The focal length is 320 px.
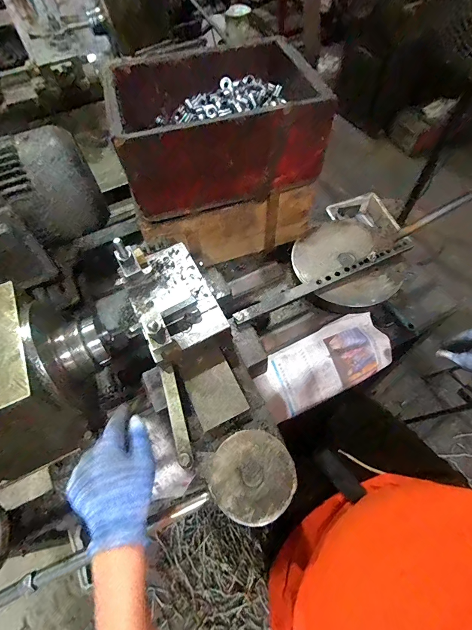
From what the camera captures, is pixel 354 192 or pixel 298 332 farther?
pixel 354 192

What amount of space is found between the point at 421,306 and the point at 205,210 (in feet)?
1.618

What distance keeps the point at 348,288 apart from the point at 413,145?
207.2cm

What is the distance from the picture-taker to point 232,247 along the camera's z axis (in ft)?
2.327

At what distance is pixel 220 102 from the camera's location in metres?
0.591

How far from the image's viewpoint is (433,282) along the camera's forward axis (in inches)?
61.28

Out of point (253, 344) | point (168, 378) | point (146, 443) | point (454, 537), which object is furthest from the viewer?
point (253, 344)

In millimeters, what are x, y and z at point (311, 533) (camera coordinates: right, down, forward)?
(109, 313, 461)

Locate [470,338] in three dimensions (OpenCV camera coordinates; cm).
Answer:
(35.2, 3.5, 48.1)

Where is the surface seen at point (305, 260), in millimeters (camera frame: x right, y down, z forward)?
(122, -96, 562)

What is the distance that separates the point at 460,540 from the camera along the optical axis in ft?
0.752

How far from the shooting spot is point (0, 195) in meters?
0.526

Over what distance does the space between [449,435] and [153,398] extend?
126.6 centimetres

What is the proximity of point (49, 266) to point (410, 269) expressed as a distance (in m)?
0.724

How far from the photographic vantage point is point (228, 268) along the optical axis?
734 mm

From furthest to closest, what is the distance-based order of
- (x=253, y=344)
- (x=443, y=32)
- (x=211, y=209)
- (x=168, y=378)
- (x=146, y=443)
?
(x=443, y=32) > (x=211, y=209) > (x=253, y=344) > (x=168, y=378) > (x=146, y=443)

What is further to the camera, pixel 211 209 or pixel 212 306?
pixel 211 209

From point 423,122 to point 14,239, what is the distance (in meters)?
2.313

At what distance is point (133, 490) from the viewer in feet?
1.010

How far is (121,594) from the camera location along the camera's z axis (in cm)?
28.1

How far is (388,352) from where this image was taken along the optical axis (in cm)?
61.9

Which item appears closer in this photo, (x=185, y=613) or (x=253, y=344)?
(x=253, y=344)

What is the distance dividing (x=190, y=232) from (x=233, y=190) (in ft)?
0.376
